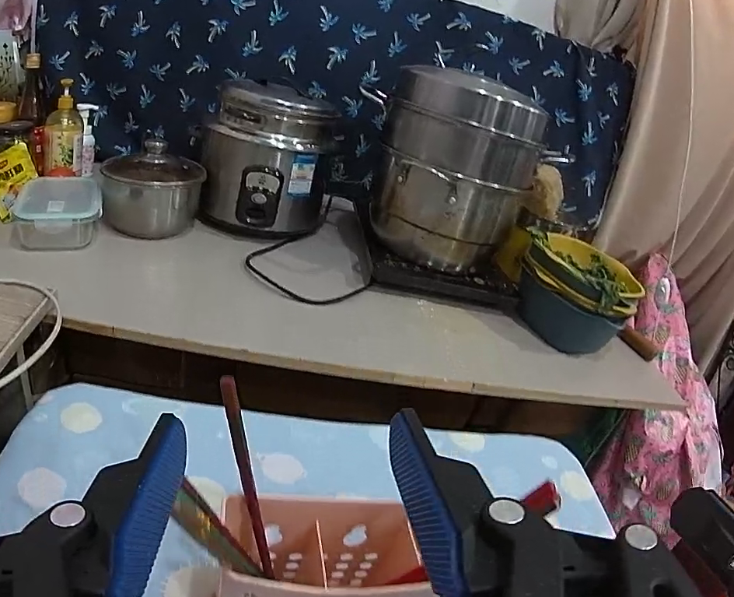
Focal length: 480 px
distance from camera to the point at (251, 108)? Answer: 0.732 meters
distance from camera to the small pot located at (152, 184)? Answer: 0.693 meters
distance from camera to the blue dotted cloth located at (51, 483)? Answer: 0.349 meters
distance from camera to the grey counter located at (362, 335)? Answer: 0.665 meters
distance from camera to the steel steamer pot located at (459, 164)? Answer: 0.714 meters
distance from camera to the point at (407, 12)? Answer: 0.904 meters
